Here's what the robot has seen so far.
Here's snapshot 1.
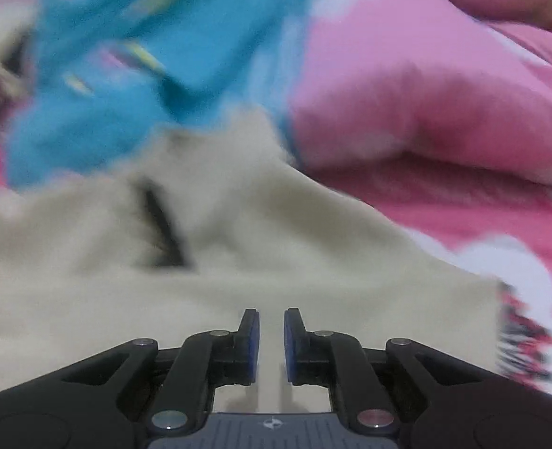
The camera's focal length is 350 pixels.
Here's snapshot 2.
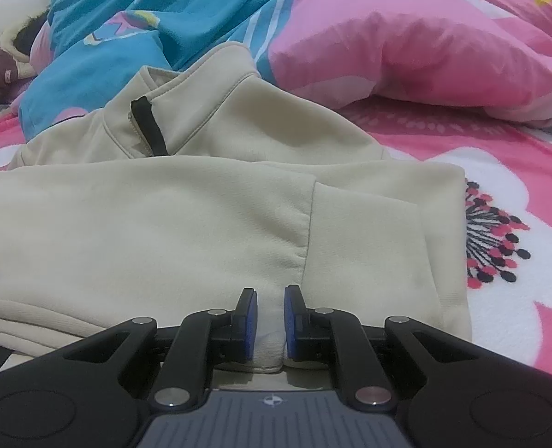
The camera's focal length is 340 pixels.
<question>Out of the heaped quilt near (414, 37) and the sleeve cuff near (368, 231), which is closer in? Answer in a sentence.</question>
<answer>For the heaped quilt near (414, 37) versus the sleeve cuff near (368, 231), closer to the camera is the sleeve cuff.</answer>
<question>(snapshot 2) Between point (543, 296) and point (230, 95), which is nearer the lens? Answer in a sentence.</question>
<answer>Of point (230, 95) and point (543, 296), the one in front from the camera's view is point (543, 296).</answer>
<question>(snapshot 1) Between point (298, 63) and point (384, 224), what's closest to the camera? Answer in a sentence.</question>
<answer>Between point (298, 63) and point (384, 224), the one that comes first in depth is point (384, 224).</answer>
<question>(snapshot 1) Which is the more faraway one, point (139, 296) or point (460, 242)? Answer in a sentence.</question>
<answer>Comparing point (460, 242) and point (139, 296), the more distant object is point (460, 242).</answer>
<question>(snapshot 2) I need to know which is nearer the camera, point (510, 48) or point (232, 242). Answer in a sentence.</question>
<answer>Between point (510, 48) and point (232, 242), the one more in the foreground is point (232, 242).</answer>
